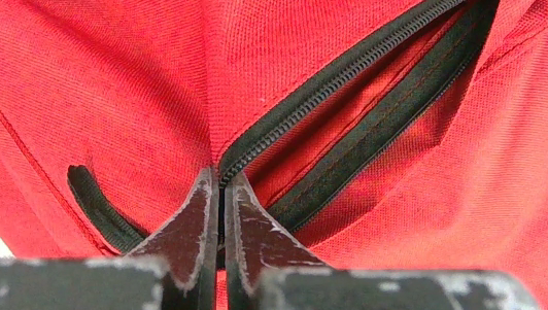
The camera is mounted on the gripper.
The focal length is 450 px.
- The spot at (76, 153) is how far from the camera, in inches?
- 7.5 in.
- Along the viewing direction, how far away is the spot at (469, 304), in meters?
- That's 0.034 m.
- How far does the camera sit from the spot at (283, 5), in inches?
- 6.0 in, roughly.
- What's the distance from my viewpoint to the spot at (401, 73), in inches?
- 7.6 in.
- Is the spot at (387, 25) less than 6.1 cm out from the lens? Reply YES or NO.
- NO.
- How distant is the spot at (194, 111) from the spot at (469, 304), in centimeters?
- Approximately 17.2 cm.
